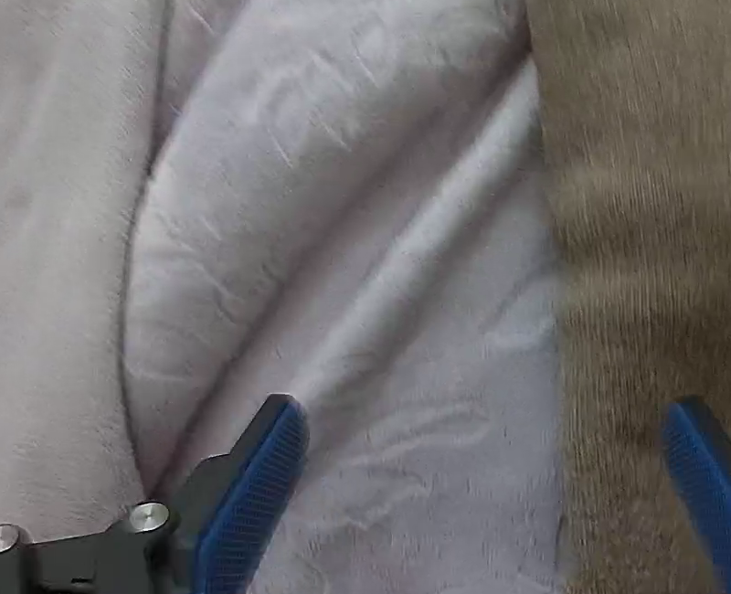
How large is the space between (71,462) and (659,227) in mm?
171

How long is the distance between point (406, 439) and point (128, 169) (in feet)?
0.354

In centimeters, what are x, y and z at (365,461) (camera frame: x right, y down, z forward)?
(-0.1, 4.2, 14.0)

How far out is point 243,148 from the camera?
14.7cm

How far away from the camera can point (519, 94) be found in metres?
0.144

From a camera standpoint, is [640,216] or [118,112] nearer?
[640,216]

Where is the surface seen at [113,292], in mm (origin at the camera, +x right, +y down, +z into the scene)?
(-72, 0, 149)

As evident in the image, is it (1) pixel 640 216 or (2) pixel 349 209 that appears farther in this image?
(2) pixel 349 209

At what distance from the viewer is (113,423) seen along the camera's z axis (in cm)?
14.5

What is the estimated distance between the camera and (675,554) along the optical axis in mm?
119

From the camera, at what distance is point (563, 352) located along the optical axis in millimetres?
137

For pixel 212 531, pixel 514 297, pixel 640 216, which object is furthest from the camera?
pixel 514 297

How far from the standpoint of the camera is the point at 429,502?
0.138m

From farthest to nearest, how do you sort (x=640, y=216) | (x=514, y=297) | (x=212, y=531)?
(x=514, y=297)
(x=640, y=216)
(x=212, y=531)

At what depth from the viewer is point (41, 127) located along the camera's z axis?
16.0 centimetres

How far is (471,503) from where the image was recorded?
0.137 meters

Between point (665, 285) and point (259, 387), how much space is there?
0.104 metres

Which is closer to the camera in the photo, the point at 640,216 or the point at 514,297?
the point at 640,216

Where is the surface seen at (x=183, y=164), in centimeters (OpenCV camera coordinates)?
(-5.2, -3.6, 15.0)

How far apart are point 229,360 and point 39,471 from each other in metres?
0.075

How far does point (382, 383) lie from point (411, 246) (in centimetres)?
3.6

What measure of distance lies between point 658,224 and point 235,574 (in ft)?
0.380

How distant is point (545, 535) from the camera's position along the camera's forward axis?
5.31 inches
